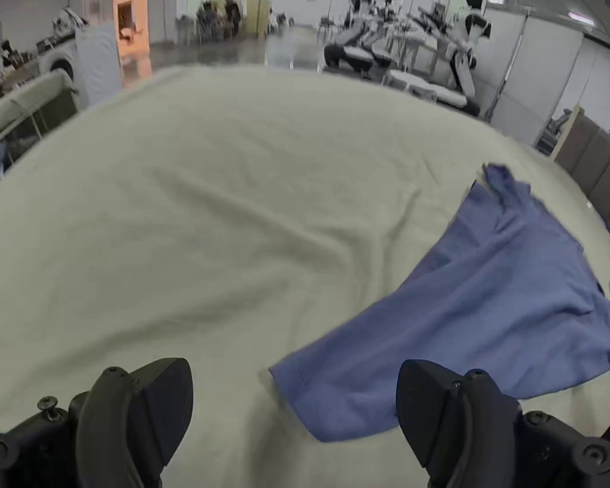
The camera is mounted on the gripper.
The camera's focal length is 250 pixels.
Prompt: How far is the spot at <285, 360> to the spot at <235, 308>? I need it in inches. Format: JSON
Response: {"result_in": 2.2}

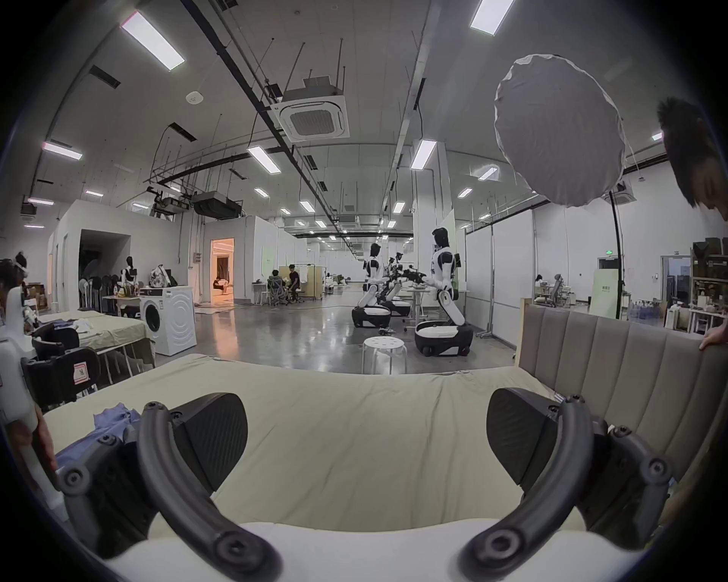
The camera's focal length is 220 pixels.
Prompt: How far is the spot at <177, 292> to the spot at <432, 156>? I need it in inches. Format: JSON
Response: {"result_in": 284.9}

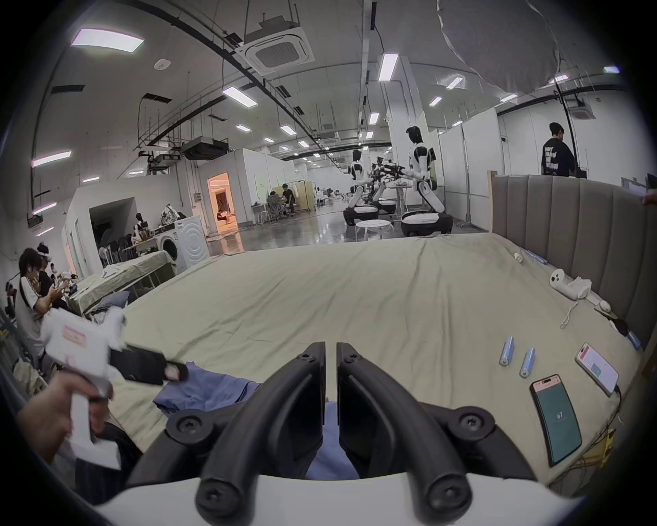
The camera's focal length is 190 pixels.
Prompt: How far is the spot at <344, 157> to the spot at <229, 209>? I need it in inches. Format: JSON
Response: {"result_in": 205.4}

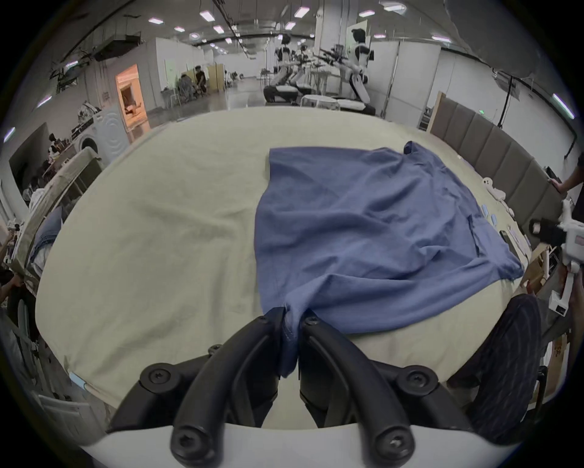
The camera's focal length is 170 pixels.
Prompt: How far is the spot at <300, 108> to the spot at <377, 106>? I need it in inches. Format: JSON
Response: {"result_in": 131.6}

